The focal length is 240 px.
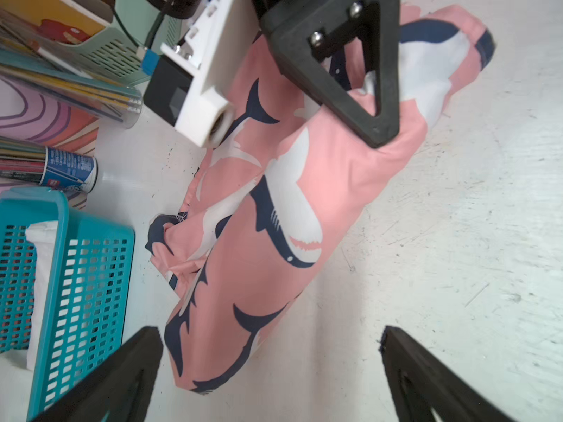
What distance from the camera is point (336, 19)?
0.402ft

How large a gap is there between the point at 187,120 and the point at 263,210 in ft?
0.23

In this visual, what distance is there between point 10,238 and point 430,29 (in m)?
0.59

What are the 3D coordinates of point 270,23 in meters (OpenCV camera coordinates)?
(-0.006, -0.094, 0.124)

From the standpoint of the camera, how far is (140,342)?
0.271ft

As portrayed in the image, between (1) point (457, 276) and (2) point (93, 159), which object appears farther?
(2) point (93, 159)

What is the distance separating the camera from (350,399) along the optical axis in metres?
0.20

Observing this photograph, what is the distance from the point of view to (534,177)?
0.539ft

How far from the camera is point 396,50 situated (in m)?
0.13

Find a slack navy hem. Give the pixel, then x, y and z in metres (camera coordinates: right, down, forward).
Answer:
(160,230), at (-0.144, 0.022, 0.271)

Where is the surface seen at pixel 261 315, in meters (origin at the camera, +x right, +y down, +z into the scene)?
(-0.013, 0.066, 0.158)

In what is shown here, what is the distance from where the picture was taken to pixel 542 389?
0.15 m

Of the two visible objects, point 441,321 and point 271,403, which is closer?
point 441,321

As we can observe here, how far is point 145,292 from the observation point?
0.32m

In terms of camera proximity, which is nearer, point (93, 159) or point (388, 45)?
point (388, 45)

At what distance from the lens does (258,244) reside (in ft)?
0.48

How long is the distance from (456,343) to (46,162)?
21.77 inches

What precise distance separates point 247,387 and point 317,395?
0.07 meters
